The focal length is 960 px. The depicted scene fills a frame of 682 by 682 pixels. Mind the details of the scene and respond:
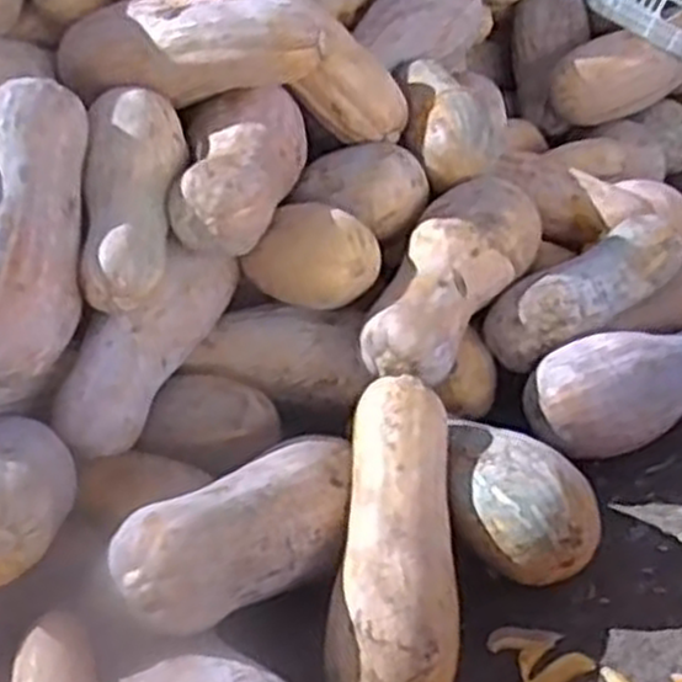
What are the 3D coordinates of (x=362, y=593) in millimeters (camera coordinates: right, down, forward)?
(23, 271, 1017)

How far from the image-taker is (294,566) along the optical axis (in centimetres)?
108.1

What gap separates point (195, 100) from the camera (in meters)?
1.41

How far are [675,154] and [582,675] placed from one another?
4.012 ft

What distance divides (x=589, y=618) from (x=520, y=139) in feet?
3.25

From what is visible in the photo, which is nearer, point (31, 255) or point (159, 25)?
point (31, 255)

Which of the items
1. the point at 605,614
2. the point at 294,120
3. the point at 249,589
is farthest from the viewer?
the point at 294,120

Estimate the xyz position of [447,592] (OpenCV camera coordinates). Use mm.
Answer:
(118, 278, 1044)

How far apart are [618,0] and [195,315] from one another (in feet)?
3.38

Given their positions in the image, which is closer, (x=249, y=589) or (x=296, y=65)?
(x=249, y=589)

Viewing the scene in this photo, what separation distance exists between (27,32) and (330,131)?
0.51 meters

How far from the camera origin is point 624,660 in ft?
3.56

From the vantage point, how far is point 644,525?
1246 millimetres

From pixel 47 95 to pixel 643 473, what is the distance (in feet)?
3.10

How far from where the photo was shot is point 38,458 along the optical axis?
1103mm

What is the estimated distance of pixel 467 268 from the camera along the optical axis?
1.34m

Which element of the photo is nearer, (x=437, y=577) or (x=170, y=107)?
(x=437, y=577)

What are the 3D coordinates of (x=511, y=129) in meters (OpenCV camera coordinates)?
(0.322, -0.398, 1.811)

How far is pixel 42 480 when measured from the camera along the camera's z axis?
105.4cm

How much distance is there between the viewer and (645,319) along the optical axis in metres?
1.48

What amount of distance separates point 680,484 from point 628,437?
0.494ft

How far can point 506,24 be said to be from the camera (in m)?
1.97

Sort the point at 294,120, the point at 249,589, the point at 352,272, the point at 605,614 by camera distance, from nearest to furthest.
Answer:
the point at 249,589 < the point at 605,614 < the point at 352,272 < the point at 294,120
